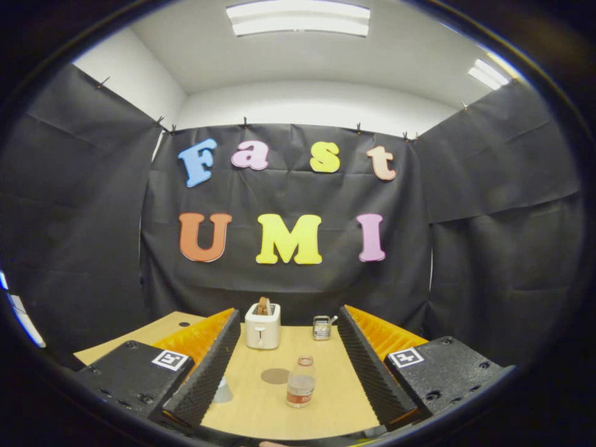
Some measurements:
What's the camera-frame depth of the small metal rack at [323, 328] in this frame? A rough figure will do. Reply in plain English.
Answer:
Roughly 726 mm.
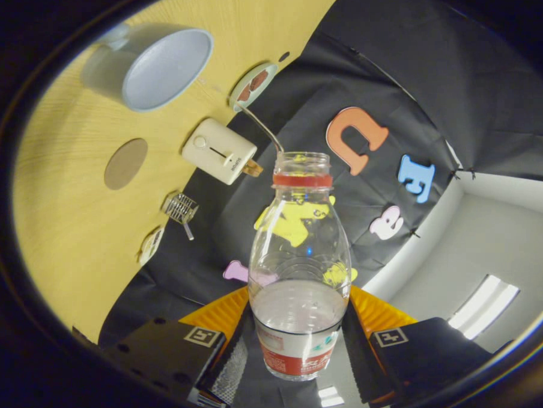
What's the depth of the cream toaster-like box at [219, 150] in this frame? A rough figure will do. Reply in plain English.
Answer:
Roughly 410 mm.
